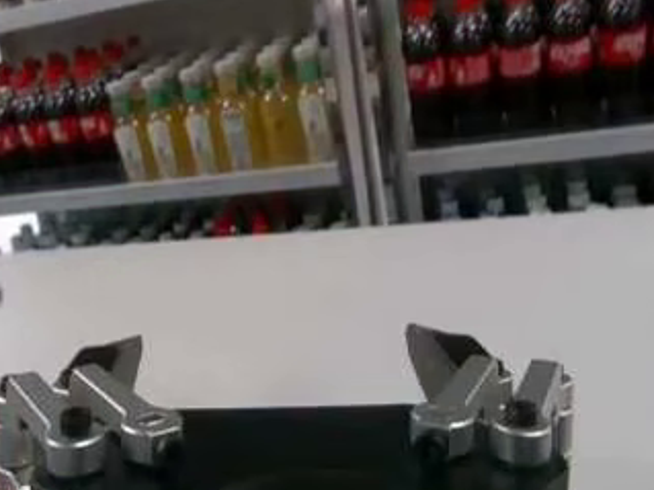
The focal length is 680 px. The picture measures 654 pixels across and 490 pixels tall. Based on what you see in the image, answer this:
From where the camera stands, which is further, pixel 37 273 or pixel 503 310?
pixel 37 273

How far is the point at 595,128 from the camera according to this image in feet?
3.507

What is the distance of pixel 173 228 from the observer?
1.435 meters

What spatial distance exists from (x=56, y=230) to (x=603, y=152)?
115.3 cm

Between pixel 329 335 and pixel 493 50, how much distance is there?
27.66 inches

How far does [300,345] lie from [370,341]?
5.2 centimetres

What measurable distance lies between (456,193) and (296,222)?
1.018 feet

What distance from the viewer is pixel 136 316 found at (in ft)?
1.959

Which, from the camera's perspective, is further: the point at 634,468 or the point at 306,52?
the point at 306,52

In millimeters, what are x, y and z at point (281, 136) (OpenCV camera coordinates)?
(-81, -190, 1176)

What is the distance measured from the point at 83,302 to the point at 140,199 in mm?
635

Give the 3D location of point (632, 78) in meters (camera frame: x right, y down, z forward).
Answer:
(0.446, -0.245, 1.029)

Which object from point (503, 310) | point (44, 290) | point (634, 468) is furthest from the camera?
point (44, 290)

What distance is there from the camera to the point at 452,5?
1.059m

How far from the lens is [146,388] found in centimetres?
49.3

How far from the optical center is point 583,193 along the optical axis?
118.3 cm

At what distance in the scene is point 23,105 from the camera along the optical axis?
1252mm

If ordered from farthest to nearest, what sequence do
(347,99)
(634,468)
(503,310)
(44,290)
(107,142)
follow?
(107,142)
(347,99)
(44,290)
(503,310)
(634,468)

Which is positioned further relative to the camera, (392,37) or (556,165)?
(556,165)

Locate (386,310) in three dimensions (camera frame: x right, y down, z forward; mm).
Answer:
(45, 50, 543)

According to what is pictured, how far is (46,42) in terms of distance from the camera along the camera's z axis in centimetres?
152.8

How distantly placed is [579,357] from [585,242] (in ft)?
0.543

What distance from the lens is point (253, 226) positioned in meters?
1.271
